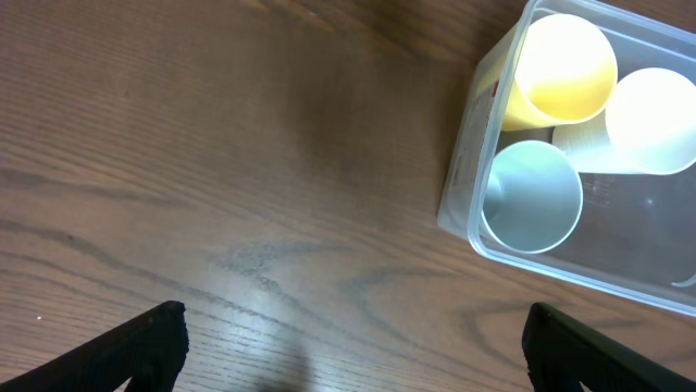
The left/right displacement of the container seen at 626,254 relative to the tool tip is 10.6 inches right.
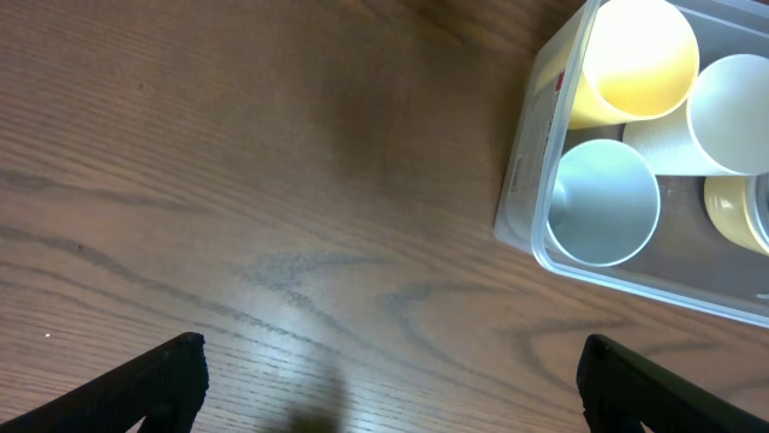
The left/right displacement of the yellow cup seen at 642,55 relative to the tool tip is 6.6 inches right.
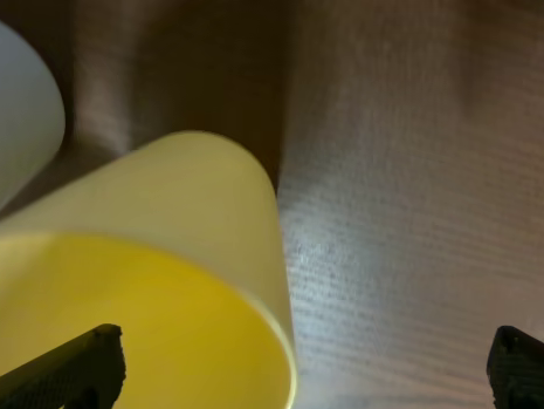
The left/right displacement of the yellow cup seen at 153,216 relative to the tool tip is 1.1 inches left.
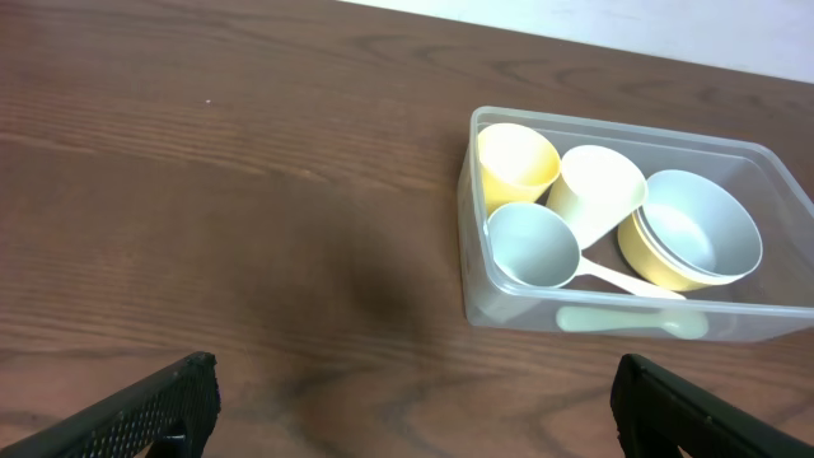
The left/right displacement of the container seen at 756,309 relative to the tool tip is 10.0 inches right.
